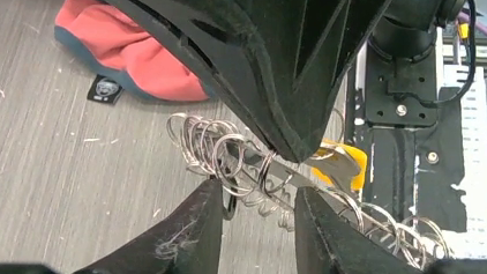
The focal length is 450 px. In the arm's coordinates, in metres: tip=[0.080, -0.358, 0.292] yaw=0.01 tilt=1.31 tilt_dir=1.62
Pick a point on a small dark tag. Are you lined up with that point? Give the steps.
Small dark tag: pixel (105, 90)
Going straight down, the gripper lands at: (256, 191)
Offset right in the picture: about -0.212 m
Offset up in the picture: about 0.208 m
Picture right, in the arm's axes = (cos(yaw), sin(yaw)) = (cos(0.01), sin(0.01)) = (1.000, 0.010)
Picture up, in the arm's axes = (-sin(yaw), cos(yaw)) = (-0.010, 1.000)
Move = offset right * picture right + offset up * picture up = -0.212 * (1.000, 0.010) + 0.208 * (-0.010, 1.000) = (-0.214, 0.206) m
New position = tip + move = (0.080, -0.358) + (-0.214, 0.206) = (-0.134, -0.152) m
Length of the move = sqrt((-0.214)^2 + 0.206^2) = 0.297 m
Lined up (within 0.02 m)? 0.297 >= 0.02, so no
